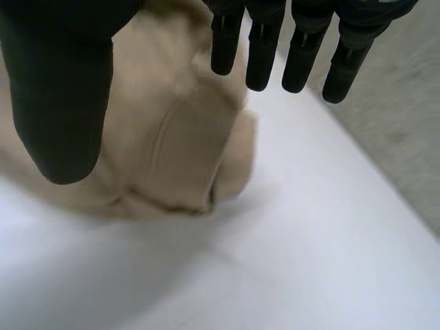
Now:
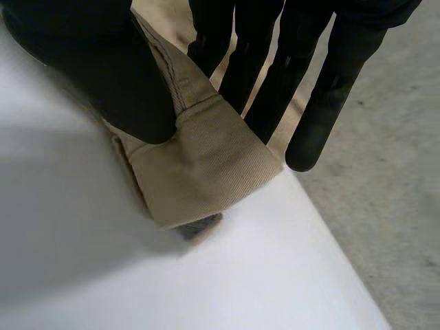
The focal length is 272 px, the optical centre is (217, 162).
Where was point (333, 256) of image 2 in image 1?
[398, 212]
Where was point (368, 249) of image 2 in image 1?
[435, 204]
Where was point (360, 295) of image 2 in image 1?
[427, 242]
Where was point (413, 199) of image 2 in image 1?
out of view
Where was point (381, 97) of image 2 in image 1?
[436, 66]
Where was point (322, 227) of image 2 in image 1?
[387, 189]
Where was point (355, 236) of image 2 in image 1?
[421, 194]
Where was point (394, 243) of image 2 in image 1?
out of view
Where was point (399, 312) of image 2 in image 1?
out of view
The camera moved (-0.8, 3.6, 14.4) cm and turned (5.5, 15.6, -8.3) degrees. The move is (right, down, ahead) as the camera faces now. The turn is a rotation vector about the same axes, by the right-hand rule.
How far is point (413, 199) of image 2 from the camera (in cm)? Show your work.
Match in image 1: out of view, so can't triangulate
Depth ≈ 43.7 cm
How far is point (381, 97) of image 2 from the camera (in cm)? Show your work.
Match in image 1: (436, 66)
Lens distortion: small
Corrected for the turn = (436, 66) rotated by (-5.5, -15.6, 8.3) degrees = (338, 129)
Disparity in x = 338 - 381 = -43 px
Pixels from centre = 338 - 217 = 121 px
Depth = (focal length * move right - pixels from centre * move ahead) / disparity = (272 * (-0.8) - 121 * 14.4) / (-43) = (-217.6 - 1742.4) / (-43) = -1960 / (-43) = 45.6 cm
